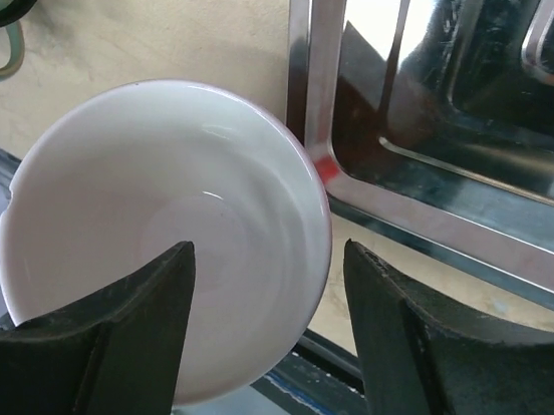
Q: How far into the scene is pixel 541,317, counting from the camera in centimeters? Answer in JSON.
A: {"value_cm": 18.1}
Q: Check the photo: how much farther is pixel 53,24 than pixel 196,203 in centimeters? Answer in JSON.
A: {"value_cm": 9.5}
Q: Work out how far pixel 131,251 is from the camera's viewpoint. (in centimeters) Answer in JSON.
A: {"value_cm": 17.5}
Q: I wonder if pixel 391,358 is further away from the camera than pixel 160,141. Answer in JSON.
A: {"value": false}
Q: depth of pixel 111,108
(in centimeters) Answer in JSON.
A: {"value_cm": 14.7}
